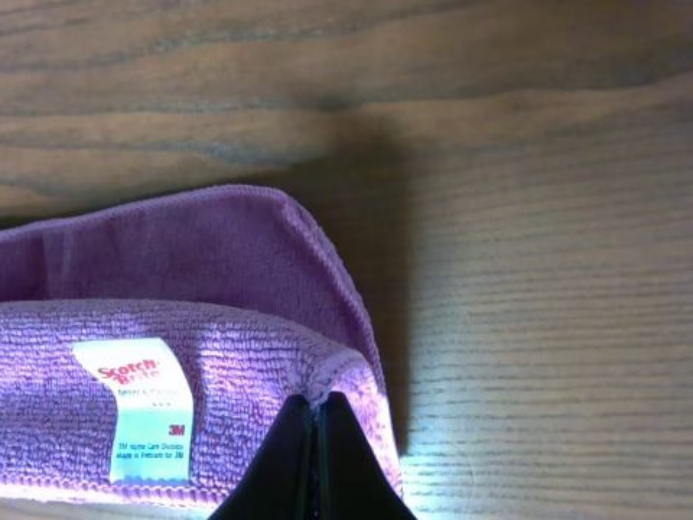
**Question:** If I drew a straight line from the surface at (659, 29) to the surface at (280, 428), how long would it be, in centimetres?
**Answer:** 16.6

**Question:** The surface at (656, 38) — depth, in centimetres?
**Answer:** 15.3

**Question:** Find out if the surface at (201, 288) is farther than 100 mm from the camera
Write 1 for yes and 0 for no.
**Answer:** 1

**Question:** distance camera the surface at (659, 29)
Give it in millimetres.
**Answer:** 153

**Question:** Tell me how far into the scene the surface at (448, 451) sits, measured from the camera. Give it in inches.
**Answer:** 7.5

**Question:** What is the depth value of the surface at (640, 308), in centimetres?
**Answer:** 17.1

